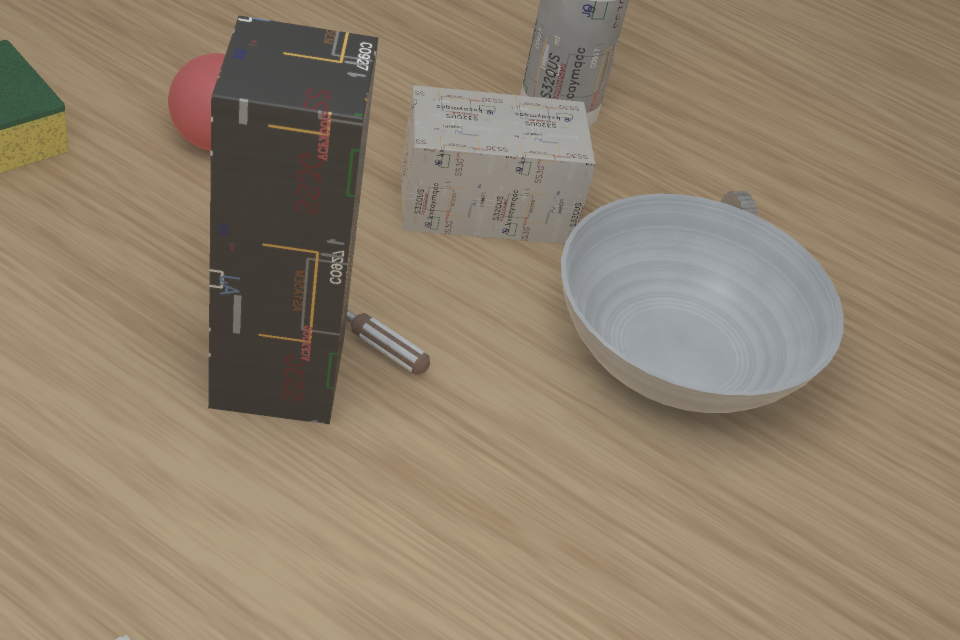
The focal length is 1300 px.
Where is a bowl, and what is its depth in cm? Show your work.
Location: (699, 302)
Edge pixels: (561, 268), (839, 342)
Apparent size = sqrt((839 - 561)^2 + (342 - 268)^2) = 288 px
Real size: about 17.3 cm
Distance from the camera = focal length * real size / apparent size = 1300 * 17.3 / 288 = 78.1 cm
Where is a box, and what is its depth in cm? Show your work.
Location: (284, 214)
Edge pixels: (210, 211), (356, 228)
Apparent size = sqrt((356 - 210)^2 + (228 - 211)^2) = 147 px
Real size: about 7.2 cm
Distance from the camera = focal length * real size / apparent size = 1300 * 7.2 / 147 = 63.7 cm
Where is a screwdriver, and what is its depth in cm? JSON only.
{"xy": [389, 343], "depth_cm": 78.4}
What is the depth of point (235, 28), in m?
0.633
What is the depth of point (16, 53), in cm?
88.6
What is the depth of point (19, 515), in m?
0.676
